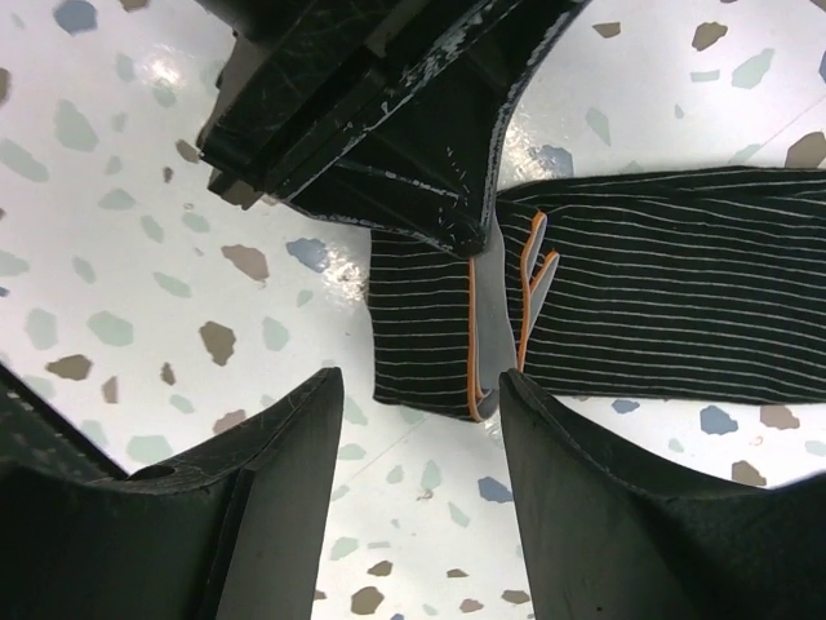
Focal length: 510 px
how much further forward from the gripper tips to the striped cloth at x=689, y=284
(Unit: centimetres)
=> 5.5 cm
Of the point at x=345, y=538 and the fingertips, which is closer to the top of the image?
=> the fingertips
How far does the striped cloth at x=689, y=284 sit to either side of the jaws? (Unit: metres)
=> right: 0.106 m
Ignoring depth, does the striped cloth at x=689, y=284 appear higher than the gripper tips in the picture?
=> yes
